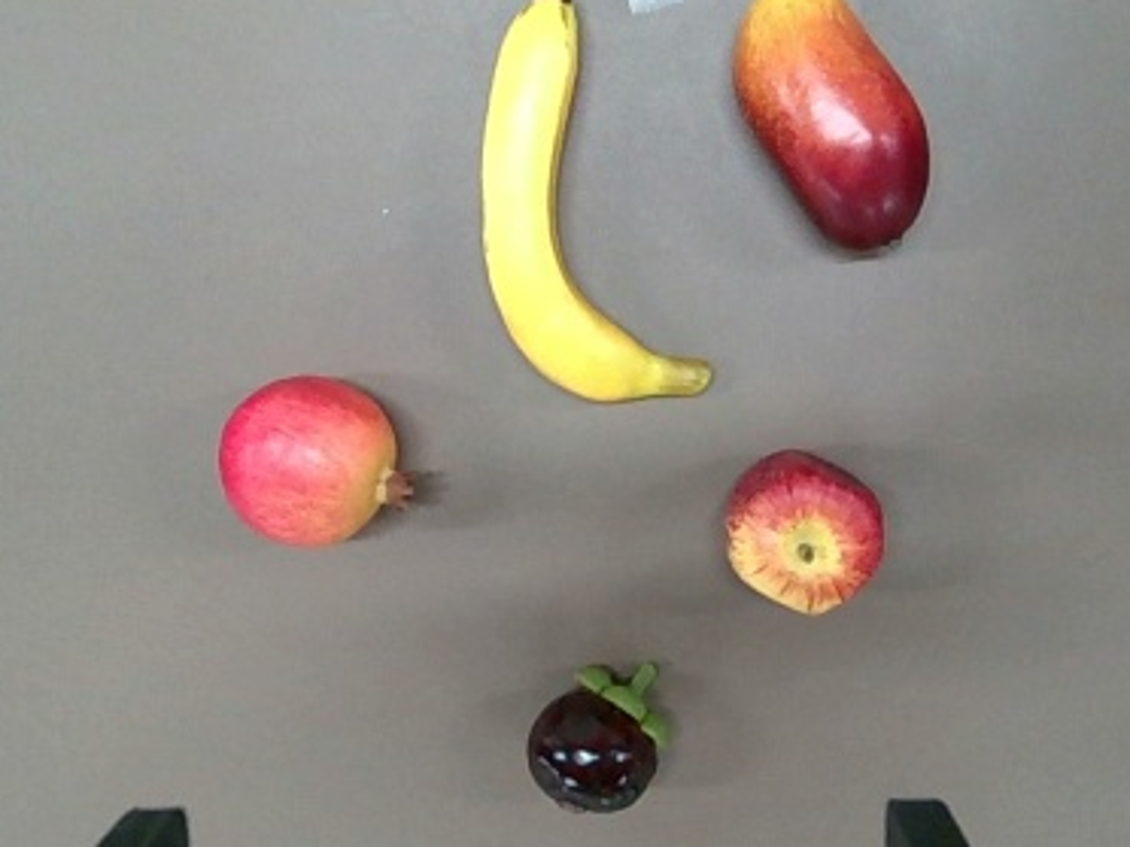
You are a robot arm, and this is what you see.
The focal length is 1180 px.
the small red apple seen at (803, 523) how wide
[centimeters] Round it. I'd say 7 cm.
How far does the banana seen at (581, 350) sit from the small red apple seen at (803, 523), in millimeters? Around 125 mm.
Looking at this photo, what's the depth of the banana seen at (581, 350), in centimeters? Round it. About 53 cm from the camera.
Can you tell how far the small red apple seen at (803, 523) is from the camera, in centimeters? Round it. Somewhere near 51 cm.
